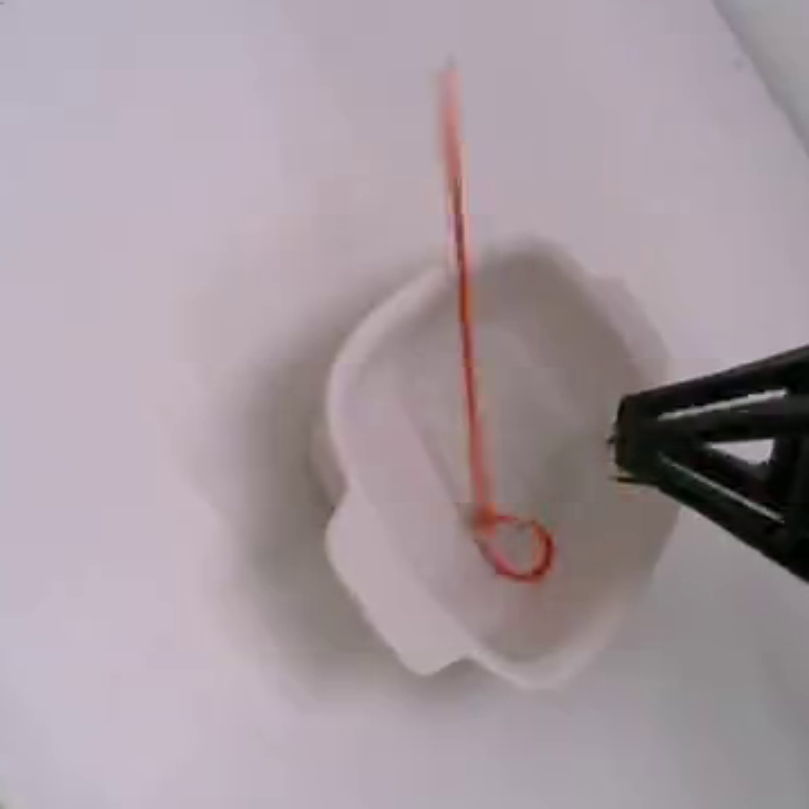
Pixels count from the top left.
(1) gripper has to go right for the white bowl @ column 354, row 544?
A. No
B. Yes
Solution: A. No
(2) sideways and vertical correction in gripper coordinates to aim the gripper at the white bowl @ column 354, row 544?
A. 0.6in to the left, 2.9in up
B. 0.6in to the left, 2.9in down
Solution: B. 0.6in to the left, 2.9in down
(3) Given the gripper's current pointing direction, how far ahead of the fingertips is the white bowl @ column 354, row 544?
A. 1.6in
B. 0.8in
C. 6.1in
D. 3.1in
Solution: C. 6.1in
